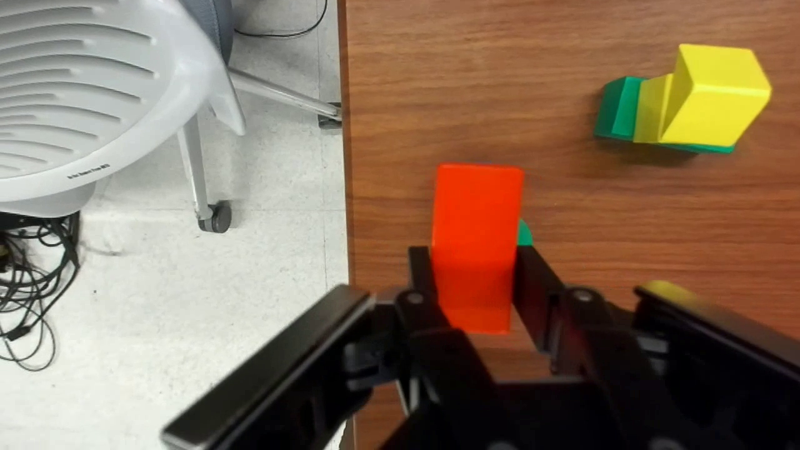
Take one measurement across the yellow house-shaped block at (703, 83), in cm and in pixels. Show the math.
Actual span: about 4.0 cm
Edges: (700, 144), (706, 46)
Apparent span = sqrt((706 - 700)^2 + (144 - 46)^2) = 98 px
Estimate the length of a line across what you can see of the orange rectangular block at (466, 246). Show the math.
Actual span: about 2.9 cm
Edges: (431, 244), (516, 251)
Apparent span = sqrt((516 - 431)^2 + (251 - 244)^2) = 85 px
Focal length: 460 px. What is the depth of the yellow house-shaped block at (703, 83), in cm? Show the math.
Distance from the camera = focal length * actual span / apparent span = 460 * 4.0 / 98 = 18.8 cm
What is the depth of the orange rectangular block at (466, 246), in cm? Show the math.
Distance from the camera = focal length * actual span / apparent span = 460 * 2.9 / 85 = 15.7 cm
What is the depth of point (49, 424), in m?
1.234
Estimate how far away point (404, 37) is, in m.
0.256
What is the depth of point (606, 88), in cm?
24.2
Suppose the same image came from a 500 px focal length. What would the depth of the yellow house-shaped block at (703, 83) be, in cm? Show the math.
Distance from the camera = focal length * actual span / apparent span = 500 * 4.0 / 98 = 20.4 cm
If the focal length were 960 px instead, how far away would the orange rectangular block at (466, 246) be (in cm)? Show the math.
Distance from the camera = focal length * actual span / apparent span = 960 * 2.9 / 85 = 32.8 cm
